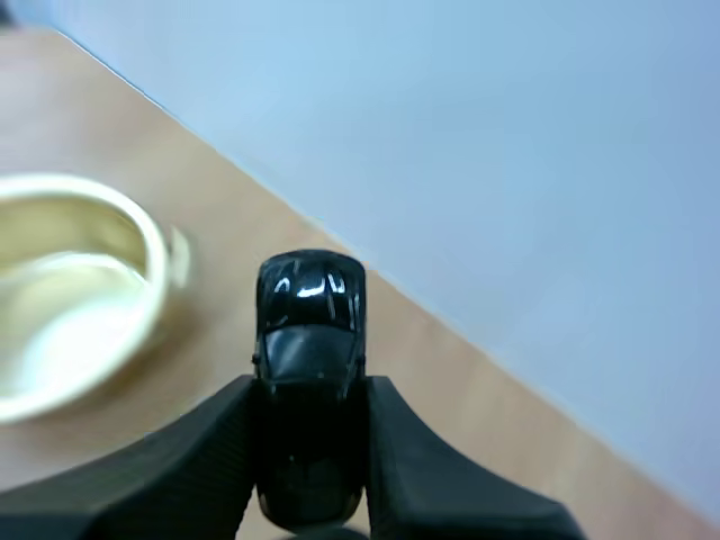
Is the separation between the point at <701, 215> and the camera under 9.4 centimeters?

No.

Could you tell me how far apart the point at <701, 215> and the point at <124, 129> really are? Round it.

Approximately 46 centimeters.

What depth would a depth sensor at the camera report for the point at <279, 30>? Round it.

Maybe 27 centimeters.

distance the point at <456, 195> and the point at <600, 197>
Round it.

~8 centimeters

